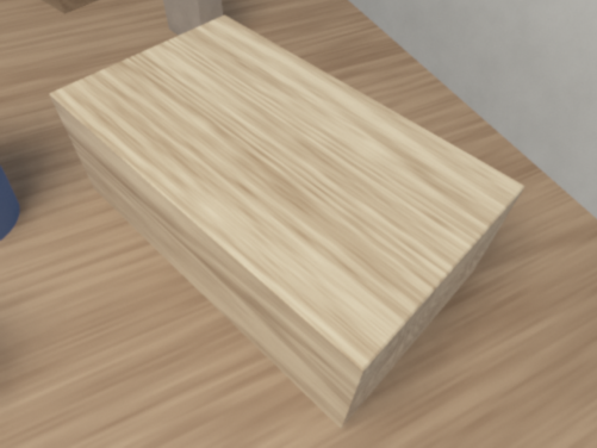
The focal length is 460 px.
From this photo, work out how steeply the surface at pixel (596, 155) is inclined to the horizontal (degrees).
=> 90°.
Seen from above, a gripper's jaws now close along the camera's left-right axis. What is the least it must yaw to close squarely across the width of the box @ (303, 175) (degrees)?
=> 48°.
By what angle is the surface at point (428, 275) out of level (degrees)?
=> 0°.
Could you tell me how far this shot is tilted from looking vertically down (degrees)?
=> 38°.
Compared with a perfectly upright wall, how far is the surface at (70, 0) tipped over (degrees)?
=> 0°.
